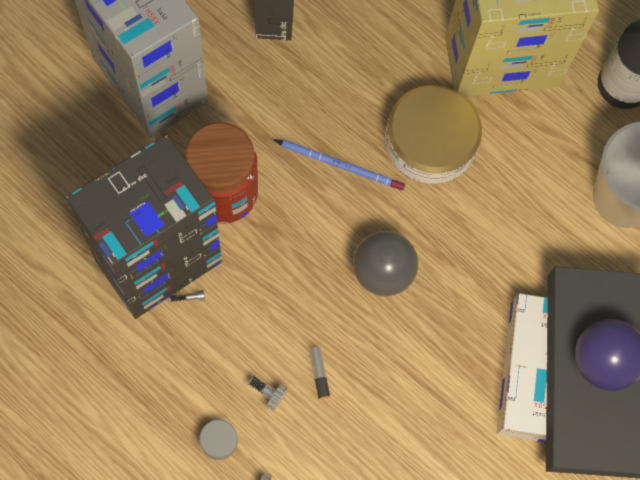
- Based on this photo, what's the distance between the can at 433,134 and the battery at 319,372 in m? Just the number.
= 0.234
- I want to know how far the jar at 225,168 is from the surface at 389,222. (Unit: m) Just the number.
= 0.174
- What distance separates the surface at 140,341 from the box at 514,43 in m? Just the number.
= 0.410
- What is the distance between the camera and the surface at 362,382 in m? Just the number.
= 1.056
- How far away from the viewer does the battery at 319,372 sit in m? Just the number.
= 1.046
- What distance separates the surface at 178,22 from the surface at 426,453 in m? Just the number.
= 0.412
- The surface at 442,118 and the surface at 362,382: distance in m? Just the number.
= 0.245
